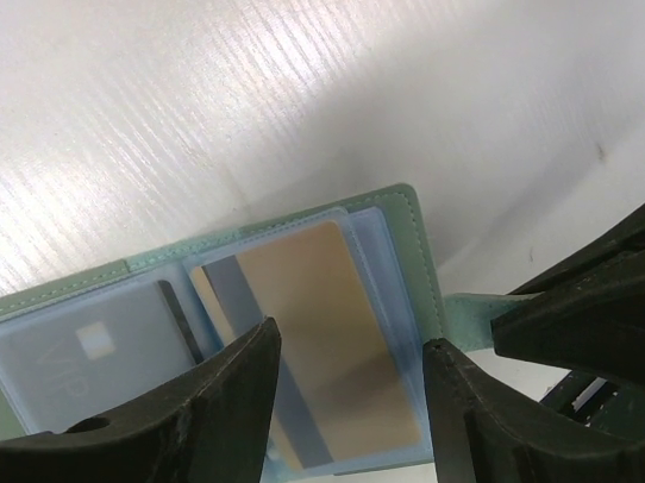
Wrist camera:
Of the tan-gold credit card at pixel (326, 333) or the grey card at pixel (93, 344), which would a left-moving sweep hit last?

The grey card.

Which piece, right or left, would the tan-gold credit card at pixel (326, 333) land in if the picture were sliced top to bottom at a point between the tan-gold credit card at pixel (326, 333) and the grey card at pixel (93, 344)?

Right.

